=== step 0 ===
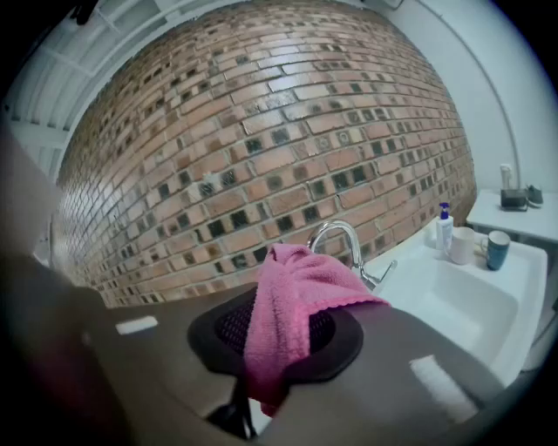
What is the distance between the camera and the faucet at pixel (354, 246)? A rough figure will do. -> 31 cm
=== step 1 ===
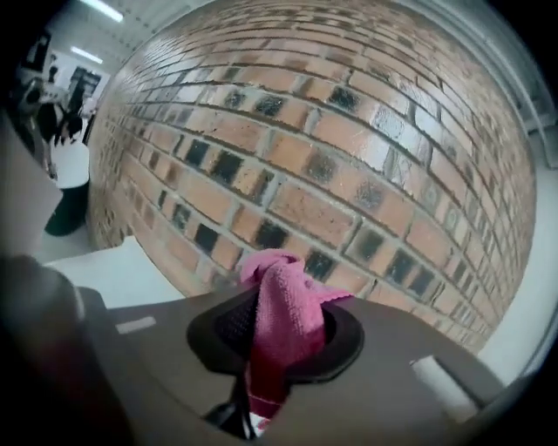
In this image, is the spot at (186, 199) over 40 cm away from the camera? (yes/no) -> no
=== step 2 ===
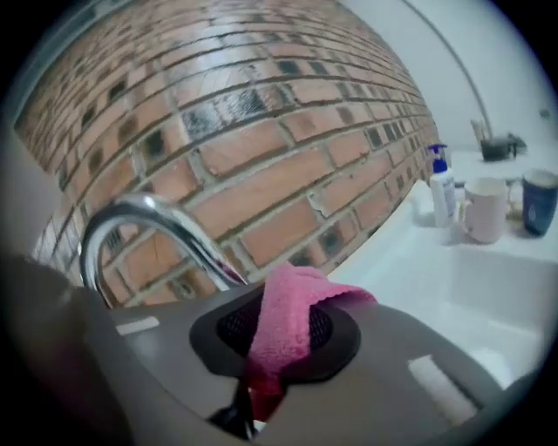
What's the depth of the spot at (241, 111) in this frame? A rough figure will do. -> 15 cm
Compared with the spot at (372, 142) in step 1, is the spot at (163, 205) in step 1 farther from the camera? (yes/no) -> yes
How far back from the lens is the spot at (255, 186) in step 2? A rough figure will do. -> 16 cm
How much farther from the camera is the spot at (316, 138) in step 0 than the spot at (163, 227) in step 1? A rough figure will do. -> 11 cm
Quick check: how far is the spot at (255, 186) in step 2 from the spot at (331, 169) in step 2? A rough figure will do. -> 12 cm
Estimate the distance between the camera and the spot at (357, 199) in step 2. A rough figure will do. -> 21 cm
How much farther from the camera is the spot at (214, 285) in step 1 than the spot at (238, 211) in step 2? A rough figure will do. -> 5 cm
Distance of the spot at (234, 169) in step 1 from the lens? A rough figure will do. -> 19 cm
